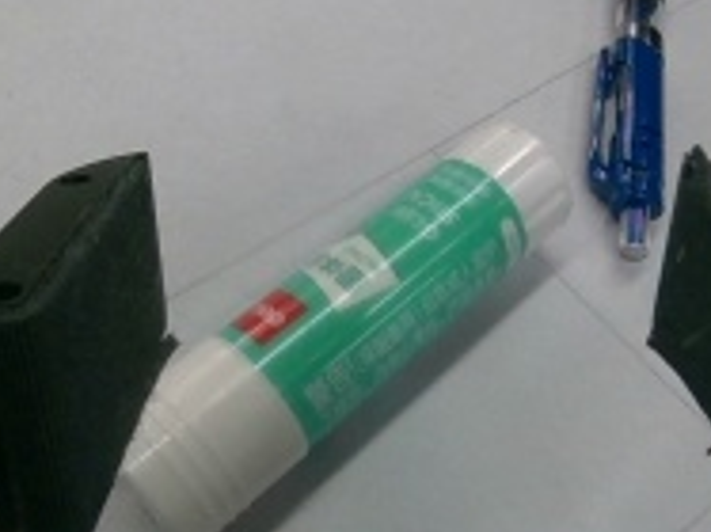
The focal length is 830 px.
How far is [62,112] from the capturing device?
0.621 feet

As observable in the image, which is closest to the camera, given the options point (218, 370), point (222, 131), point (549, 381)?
point (218, 370)

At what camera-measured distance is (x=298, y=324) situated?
0.447ft

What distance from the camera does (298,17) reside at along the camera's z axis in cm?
20.9

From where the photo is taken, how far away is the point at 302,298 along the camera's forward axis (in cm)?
13.9

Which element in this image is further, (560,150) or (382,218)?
(560,150)

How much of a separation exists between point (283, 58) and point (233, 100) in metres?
0.018

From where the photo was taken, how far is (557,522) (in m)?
0.141

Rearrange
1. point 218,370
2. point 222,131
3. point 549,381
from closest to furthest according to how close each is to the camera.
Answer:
point 218,370 → point 549,381 → point 222,131

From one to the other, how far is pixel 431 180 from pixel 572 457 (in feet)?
0.187

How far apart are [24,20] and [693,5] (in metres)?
0.170

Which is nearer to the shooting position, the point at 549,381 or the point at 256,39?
the point at 549,381

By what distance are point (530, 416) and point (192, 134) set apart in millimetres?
96

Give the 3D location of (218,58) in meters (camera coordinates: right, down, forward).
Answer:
(-0.033, -0.050, 0.200)

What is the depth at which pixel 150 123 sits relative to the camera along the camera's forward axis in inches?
7.41

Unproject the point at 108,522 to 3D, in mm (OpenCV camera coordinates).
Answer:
(-42, 44, 139)

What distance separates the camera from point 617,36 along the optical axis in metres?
0.201

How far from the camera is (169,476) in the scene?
0.412 ft

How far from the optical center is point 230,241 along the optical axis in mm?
171

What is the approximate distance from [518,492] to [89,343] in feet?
0.284

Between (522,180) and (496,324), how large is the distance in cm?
2.9

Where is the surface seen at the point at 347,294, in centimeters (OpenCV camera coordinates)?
(-0.1, 0.5, 14.0)

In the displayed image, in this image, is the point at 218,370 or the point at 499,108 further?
the point at 499,108
